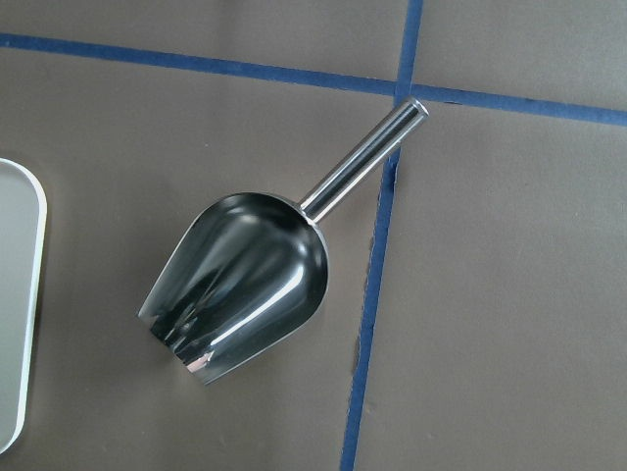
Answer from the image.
* **the spot at pixel (504, 149) observed depth:** 12.6 inches
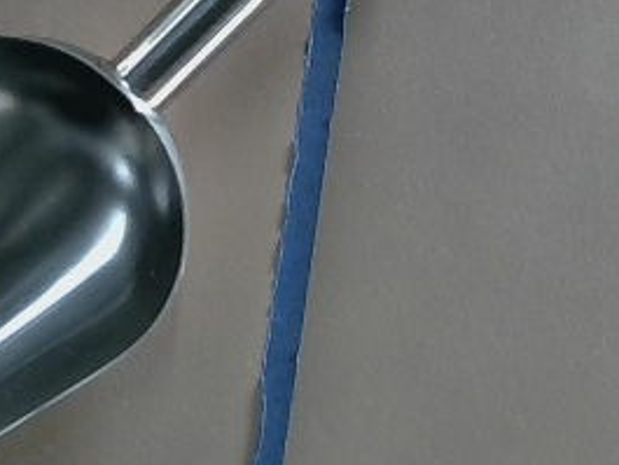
* **the spot at pixel (183, 225) observed depth:** 11.4 inches
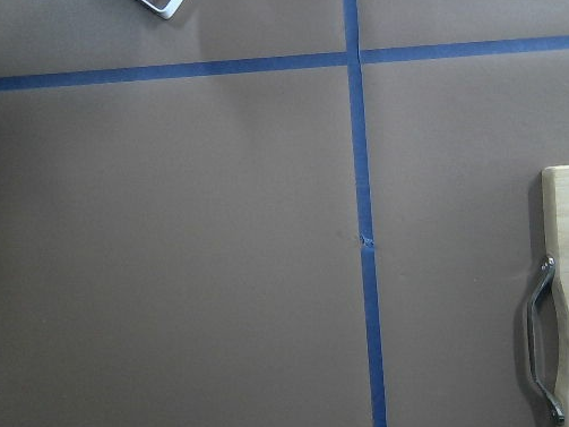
* **the spot at pixel (526, 8) observed depth:** 14.7 inches
